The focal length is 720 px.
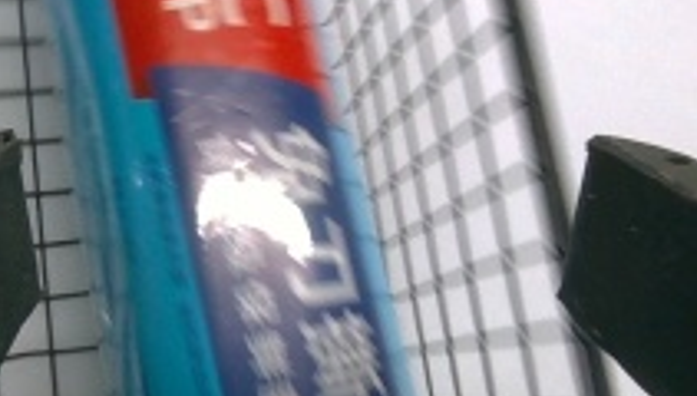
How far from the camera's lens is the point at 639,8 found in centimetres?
24.5

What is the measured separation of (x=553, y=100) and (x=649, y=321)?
13.7cm

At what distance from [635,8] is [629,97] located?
0.032m

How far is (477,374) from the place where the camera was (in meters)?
0.191

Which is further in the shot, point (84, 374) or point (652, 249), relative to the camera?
point (84, 374)

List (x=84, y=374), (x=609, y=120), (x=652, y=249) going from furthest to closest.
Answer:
(x=609, y=120) > (x=84, y=374) > (x=652, y=249)

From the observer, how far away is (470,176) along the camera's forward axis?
0.206 meters

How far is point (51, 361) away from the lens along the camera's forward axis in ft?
0.544

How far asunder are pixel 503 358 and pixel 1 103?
149 millimetres

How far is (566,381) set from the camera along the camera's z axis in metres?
0.199

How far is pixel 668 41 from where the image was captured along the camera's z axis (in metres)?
0.245

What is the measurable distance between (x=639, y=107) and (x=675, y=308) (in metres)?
0.157

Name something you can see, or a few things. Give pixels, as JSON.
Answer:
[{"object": "box", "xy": [256, 259]}, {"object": "basket wall", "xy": [533, 179]}]

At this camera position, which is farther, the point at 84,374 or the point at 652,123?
the point at 652,123

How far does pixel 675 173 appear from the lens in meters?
0.093

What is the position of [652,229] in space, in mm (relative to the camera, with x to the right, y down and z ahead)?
(37, 4, 93)

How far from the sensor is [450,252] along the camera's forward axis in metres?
0.198

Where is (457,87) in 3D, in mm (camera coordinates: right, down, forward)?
(30, -31, 212)
